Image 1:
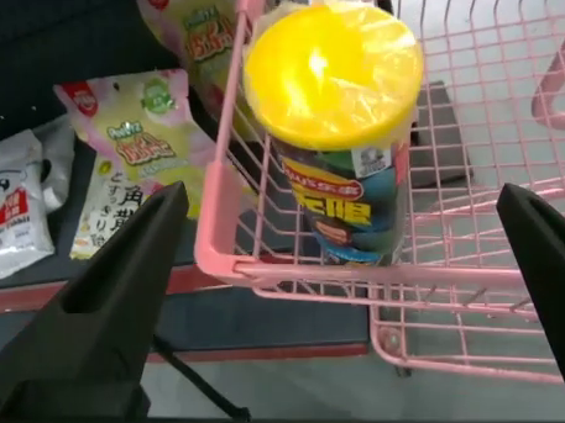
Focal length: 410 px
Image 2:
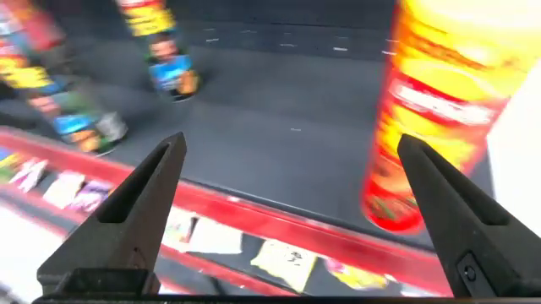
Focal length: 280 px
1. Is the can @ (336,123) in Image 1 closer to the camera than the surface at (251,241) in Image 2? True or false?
True.
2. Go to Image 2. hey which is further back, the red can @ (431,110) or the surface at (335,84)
surface at (335,84)
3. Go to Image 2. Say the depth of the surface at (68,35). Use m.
0.677
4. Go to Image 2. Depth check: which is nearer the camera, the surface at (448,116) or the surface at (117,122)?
surface at (448,116)
